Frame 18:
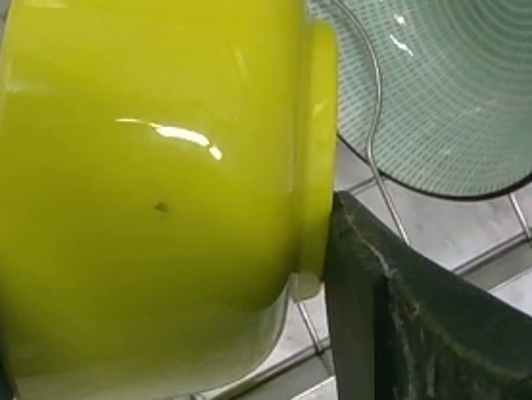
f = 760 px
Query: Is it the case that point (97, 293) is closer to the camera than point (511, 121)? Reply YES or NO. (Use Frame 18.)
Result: YES.
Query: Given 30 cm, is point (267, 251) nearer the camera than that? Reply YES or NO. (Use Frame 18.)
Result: YES.
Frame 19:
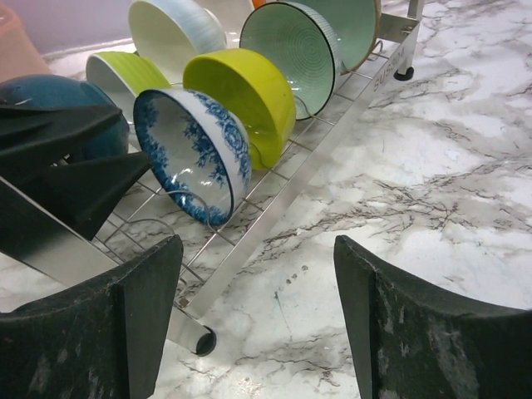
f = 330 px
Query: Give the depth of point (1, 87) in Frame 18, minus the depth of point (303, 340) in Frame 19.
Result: -15.8 cm.
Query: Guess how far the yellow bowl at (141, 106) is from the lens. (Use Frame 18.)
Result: Approximately 10.8 cm.
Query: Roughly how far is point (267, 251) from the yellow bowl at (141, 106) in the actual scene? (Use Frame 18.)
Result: Approximately 3.0 cm.
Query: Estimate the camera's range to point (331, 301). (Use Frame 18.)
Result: Approximately 9.3 cm.
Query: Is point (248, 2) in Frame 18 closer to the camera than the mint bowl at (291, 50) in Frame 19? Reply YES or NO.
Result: YES.
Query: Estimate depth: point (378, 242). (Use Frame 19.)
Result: Approximately 29.6 cm.
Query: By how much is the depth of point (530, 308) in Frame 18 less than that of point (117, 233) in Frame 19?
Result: 5.6 cm.
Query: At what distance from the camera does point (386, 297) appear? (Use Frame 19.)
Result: Approximately 8.3 cm.
